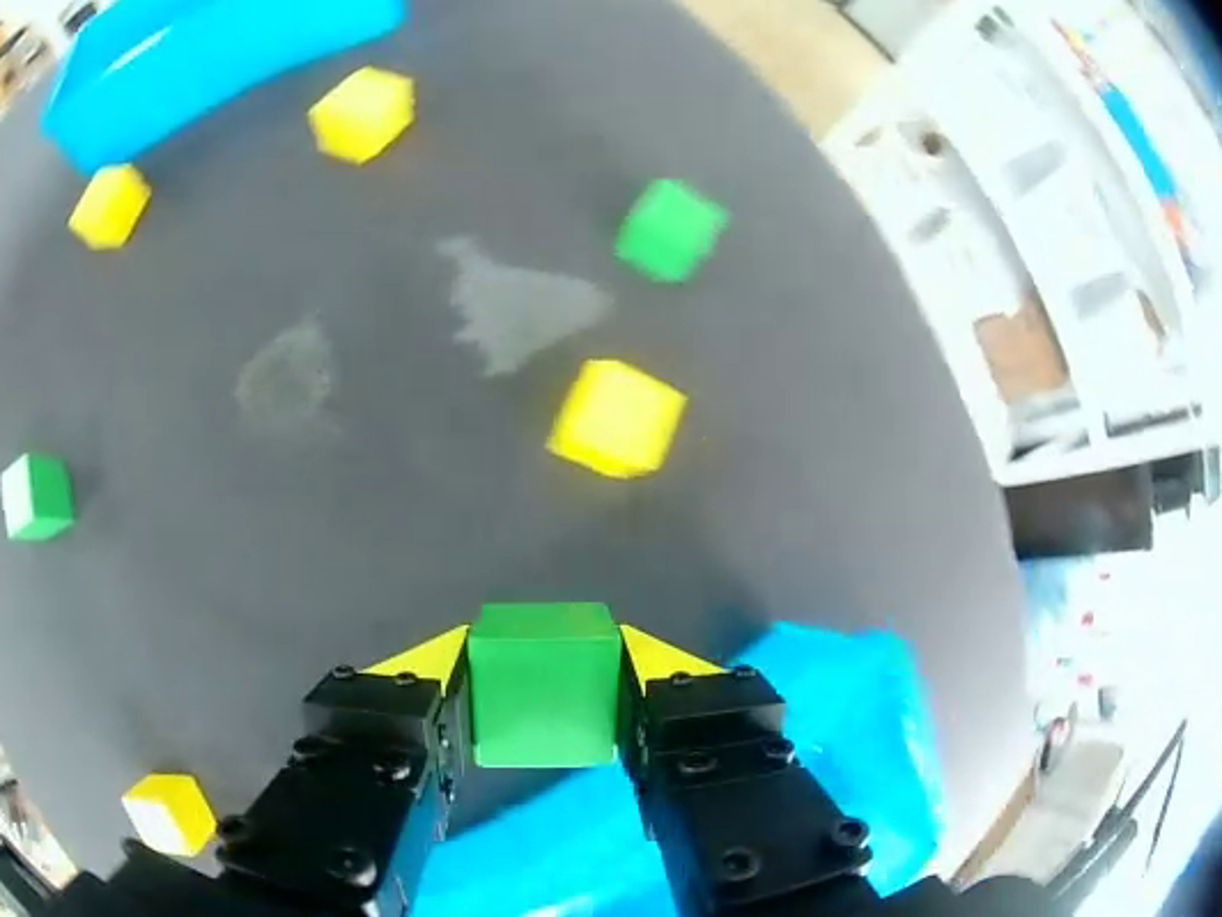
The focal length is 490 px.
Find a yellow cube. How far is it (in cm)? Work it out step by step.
Location: (616, 426)
Endpoints: (568, 399), (669, 442)
Apparent span = sqrt((669 - 568)^2 + (442 - 399)^2) = 110 px
Physical span: about 3.8 cm
Distance from the camera = focal length * physical span / apparent span = 490 * 3.8 / 110 = 16.9 cm
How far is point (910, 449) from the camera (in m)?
0.215
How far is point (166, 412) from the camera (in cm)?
16.0
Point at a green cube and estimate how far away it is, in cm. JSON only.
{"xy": [543, 658], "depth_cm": 9.4}
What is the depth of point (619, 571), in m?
0.182
